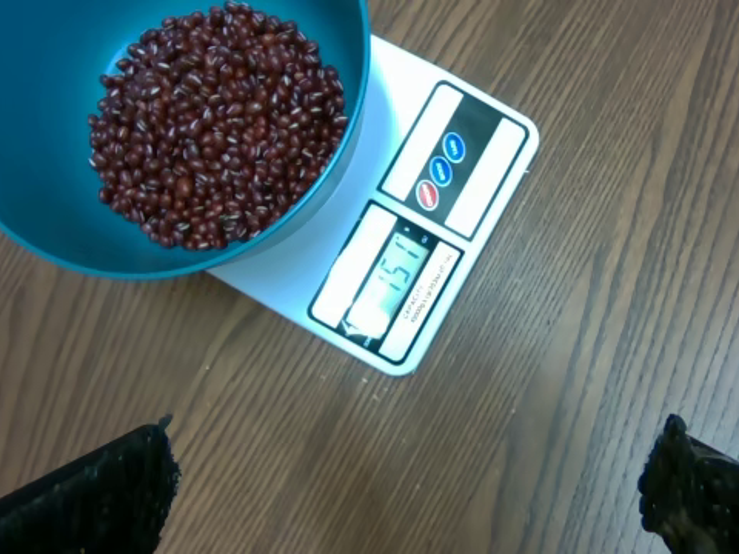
What distance is the white scale at x=502, y=154 from the camera at?
=> 253 mm.
Report the depth value at the teal bowl at x=17, y=231.
=> 192 mm.
I'd like to know which is nearer the camera: the display at x=394, y=277 or pixel x=51, y=282.
=> The display at x=394, y=277.
What's the camera's distance to pixel x=682, y=313?
=> 244 mm.
